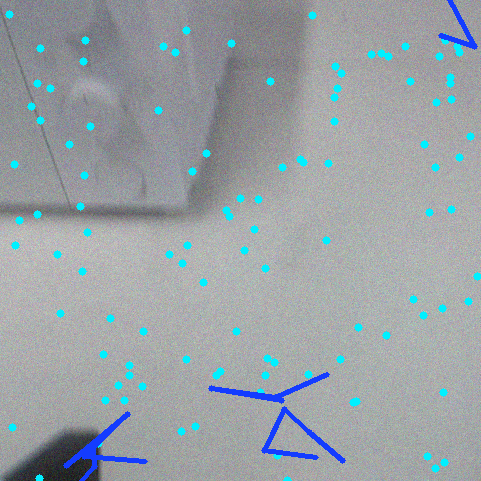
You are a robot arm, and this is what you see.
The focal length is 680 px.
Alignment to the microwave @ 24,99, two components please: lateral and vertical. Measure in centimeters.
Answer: left by 17.6; up by 3.2
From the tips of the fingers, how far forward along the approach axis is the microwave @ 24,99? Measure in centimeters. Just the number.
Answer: 38.7
